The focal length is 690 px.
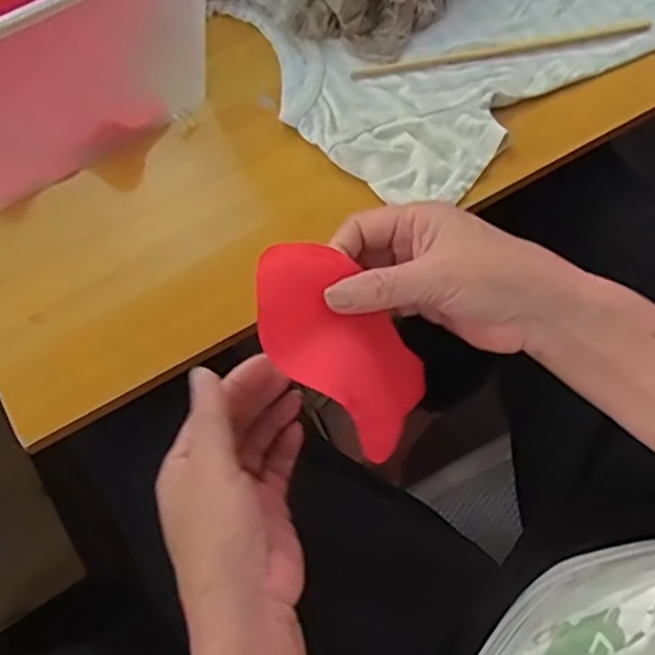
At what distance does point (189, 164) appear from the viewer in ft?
1.62

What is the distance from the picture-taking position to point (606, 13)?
0.53m

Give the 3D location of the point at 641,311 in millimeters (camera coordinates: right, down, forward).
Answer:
(155, -8, 339)

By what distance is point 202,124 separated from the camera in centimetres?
49.8

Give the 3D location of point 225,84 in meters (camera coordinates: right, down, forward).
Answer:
(-0.075, -0.178, 0.501)

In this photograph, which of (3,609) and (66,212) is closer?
(66,212)

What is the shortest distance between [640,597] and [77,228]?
0.41 metres

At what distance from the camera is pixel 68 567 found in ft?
2.19

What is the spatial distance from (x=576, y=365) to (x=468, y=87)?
9.40 inches

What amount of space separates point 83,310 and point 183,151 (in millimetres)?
137

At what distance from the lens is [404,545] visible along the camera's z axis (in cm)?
46.7

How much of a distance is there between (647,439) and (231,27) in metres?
0.41

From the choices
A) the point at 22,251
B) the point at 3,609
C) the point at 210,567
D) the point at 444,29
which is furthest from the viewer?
the point at 3,609

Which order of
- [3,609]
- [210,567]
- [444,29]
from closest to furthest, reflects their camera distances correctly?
[210,567] → [444,29] → [3,609]

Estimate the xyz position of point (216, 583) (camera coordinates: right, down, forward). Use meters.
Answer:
(-0.049, 0.112, 0.300)

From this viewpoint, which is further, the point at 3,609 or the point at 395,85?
the point at 3,609

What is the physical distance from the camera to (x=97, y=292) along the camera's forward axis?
459 millimetres

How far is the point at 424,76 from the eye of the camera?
19.51 inches

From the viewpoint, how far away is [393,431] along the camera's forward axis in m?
0.35

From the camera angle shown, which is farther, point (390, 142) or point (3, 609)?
point (3, 609)

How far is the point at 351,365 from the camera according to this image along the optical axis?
348mm

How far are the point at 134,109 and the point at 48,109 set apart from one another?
59 mm

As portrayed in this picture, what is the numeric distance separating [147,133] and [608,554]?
399 mm
